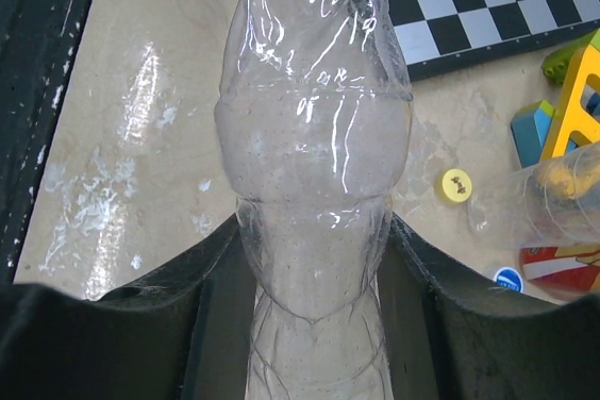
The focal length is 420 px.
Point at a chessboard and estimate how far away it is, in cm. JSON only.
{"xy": [470, 2], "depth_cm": 38.7}
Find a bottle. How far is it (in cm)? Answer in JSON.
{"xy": [312, 112], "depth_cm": 9.2}
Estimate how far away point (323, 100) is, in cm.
9.2
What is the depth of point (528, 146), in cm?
37.4
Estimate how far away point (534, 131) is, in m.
0.363
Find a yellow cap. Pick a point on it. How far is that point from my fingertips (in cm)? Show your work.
Where the fingertips would meet: at (318, 216), depth ≈ 14.9 cm
Yellow cap: at (454, 183), depth ≈ 35.4 cm
Ahead = object depth - fingertip depth = 35.4 - 14.9 = 20.5 cm
Right of the fingertips ≈ 11.4 cm
Down from the fingertips ≈ -0.3 cm
Total distance = sqrt(ahead^2 + right^2 + down^2) = sqrt(20.5^2 + 11.4^2 + (-0.3)^2) = 23.5 cm
